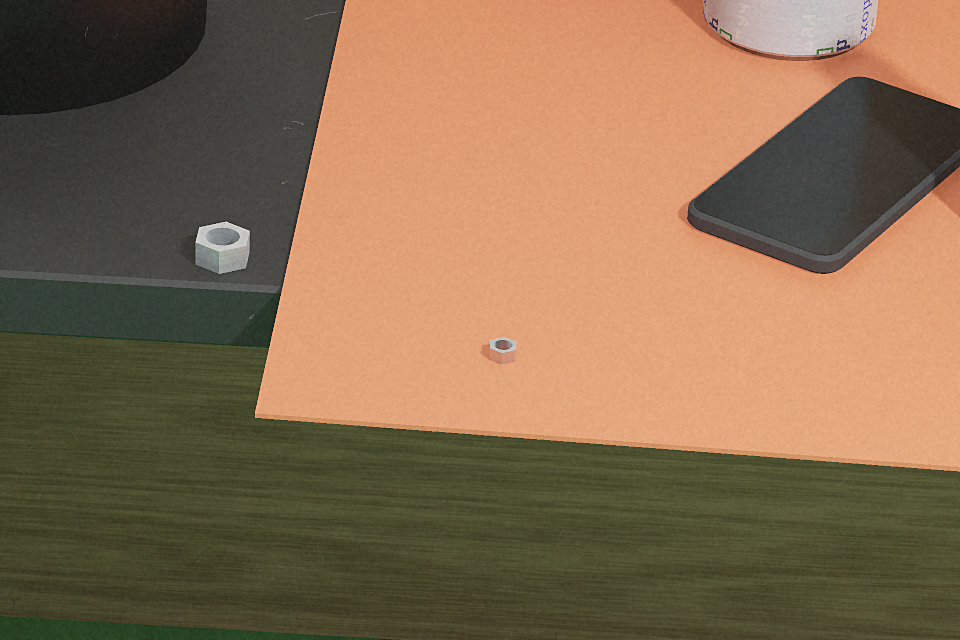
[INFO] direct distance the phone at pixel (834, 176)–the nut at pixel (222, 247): 0.8 ft
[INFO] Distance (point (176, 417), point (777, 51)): 2.6 ft
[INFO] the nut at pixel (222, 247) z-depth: 4.5 ft
